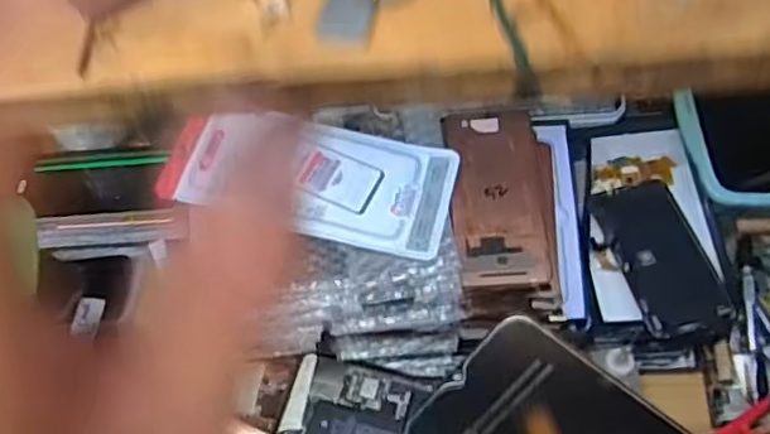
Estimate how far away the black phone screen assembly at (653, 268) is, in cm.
56.5
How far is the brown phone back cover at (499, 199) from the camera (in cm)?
55.8
